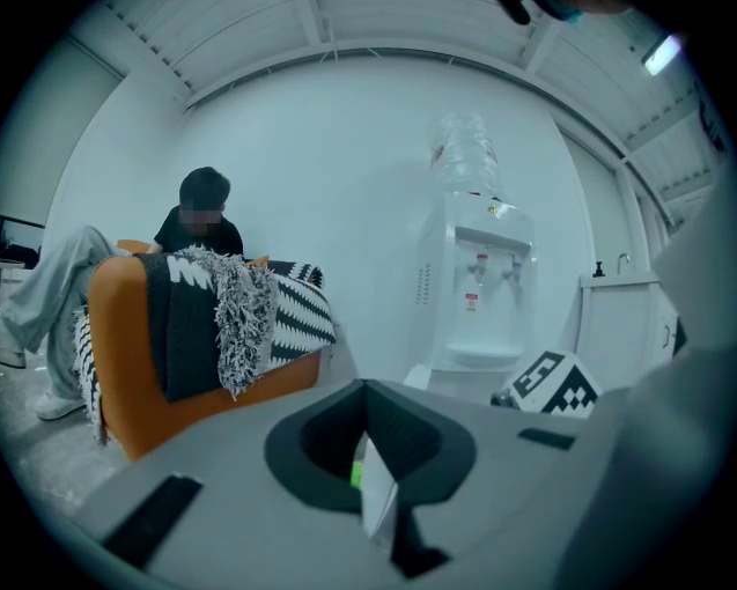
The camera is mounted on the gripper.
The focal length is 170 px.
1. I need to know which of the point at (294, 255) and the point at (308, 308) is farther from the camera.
the point at (294, 255)
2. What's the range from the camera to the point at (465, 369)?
369 mm
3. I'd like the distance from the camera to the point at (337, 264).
734 mm
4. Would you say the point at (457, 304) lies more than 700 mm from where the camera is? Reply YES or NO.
NO
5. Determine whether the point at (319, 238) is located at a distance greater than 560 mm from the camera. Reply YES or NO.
YES
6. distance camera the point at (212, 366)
165 mm
